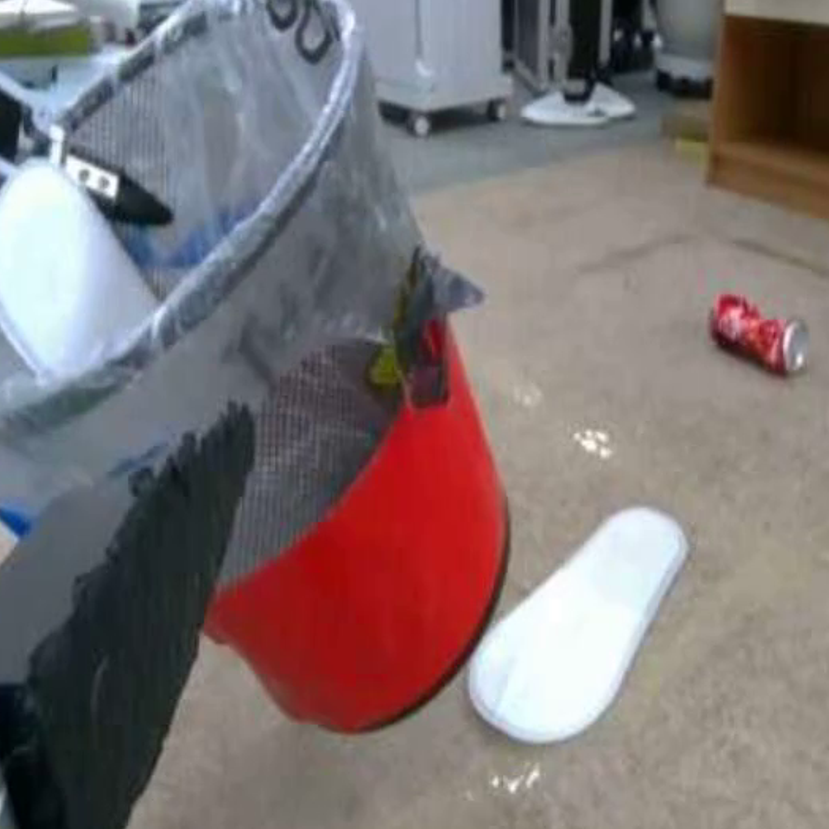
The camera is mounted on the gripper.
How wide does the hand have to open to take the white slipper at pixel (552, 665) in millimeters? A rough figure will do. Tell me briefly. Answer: Just about 97 mm.
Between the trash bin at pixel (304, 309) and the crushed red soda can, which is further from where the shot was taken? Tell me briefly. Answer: The crushed red soda can is farther.
